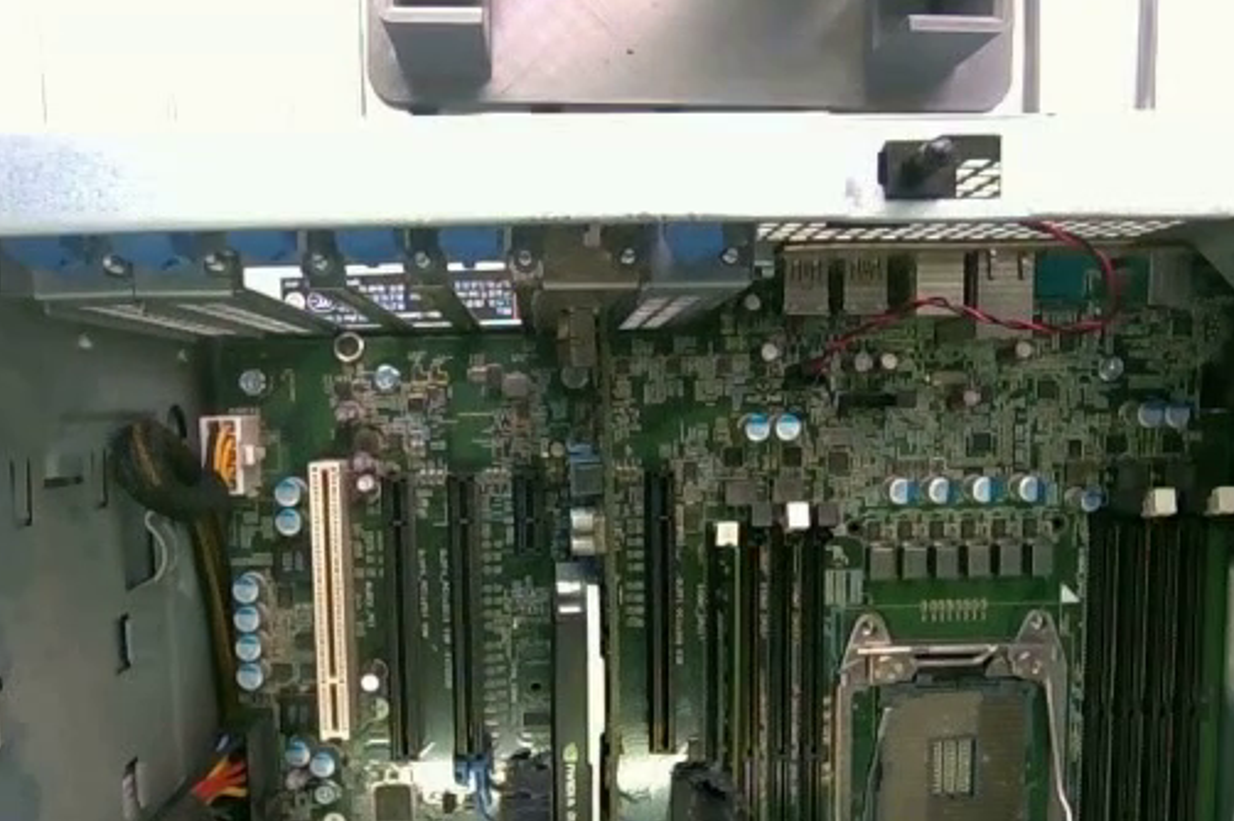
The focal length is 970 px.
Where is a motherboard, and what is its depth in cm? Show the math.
Location: (807, 537)
Edges: (277, 731), (1211, 575)
Apparent size = √((1211 − 277)² + (731 − 575)²) = 947 px
True size ≈ 30.3 cm
Depth = focal length × true size ÷ apparent size = 970 × 30.3 ÷ 947 = 31.0 cm
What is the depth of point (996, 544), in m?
0.308
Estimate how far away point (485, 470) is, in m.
0.304
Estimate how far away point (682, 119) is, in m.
0.150
